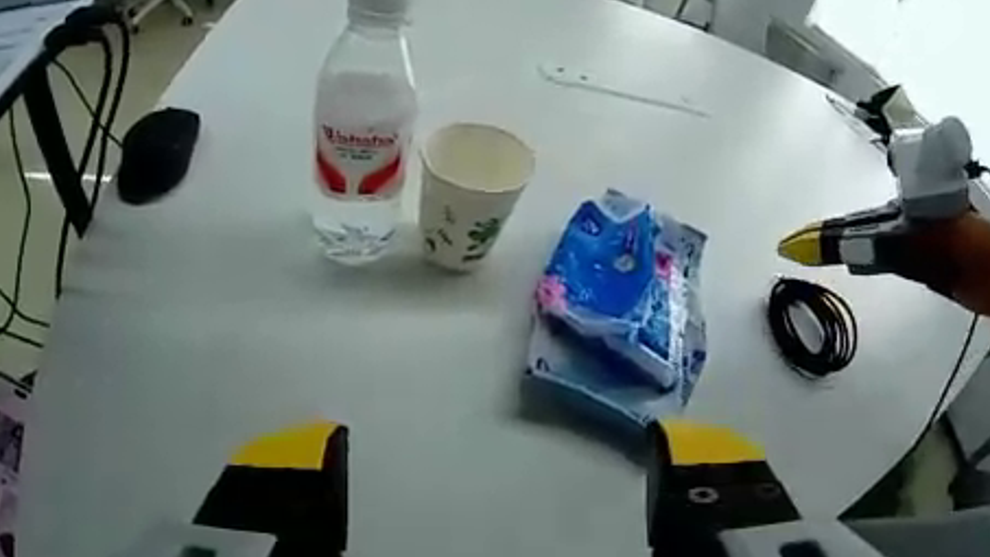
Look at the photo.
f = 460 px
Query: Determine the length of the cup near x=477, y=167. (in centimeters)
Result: It comes to about 9.6 centimeters.
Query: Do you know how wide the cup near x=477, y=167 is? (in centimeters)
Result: roughly 5.7 centimeters
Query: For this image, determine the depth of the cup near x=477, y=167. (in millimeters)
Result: I'd estimate 302 millimeters.
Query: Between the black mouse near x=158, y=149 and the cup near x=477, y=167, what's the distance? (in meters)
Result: My estimate is 0.246 meters.
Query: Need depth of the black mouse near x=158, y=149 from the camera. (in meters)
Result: Roughly 0.277 meters.
